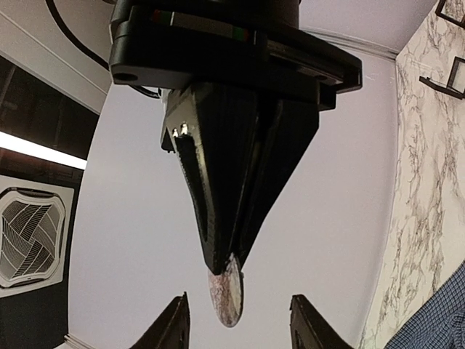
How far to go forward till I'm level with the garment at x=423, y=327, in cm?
I'd say 9.3 centimeters.

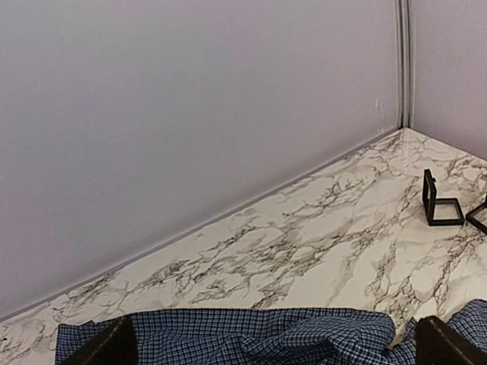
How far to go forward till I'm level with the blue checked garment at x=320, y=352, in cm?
I'd say 13.3 centimeters.

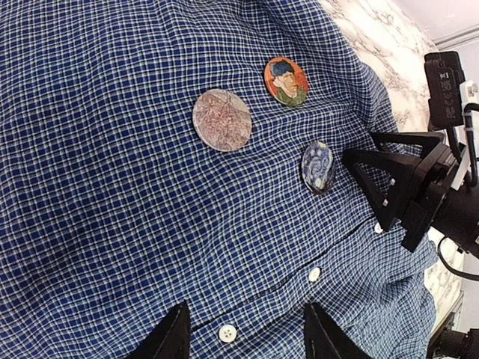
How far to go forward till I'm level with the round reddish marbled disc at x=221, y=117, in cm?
I'd say 10.3 centimeters.

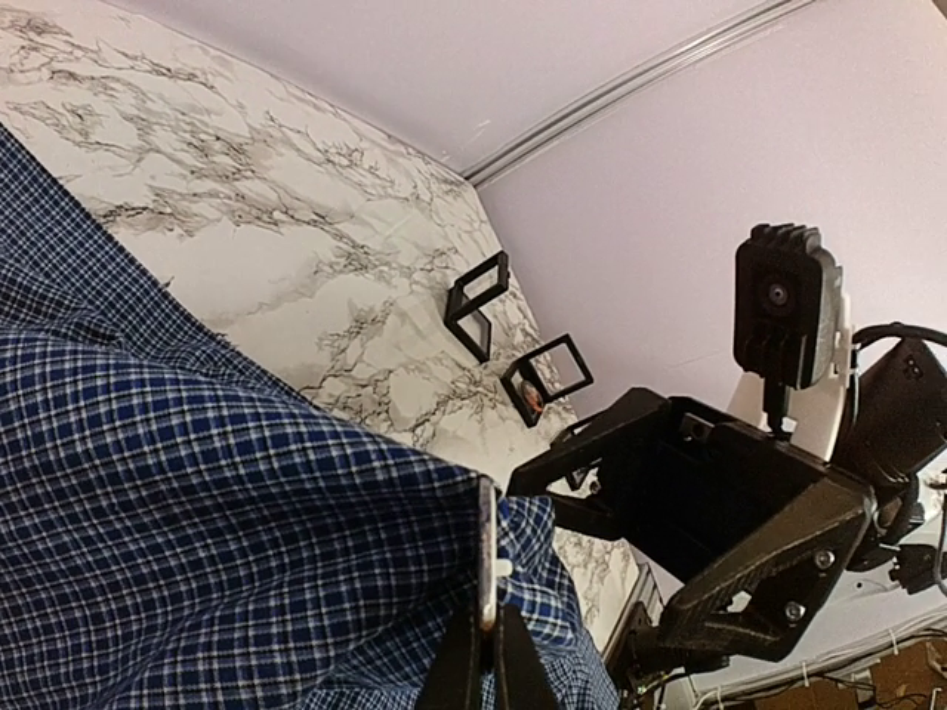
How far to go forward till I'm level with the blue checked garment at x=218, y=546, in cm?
I'd say 3.6 centimeters.

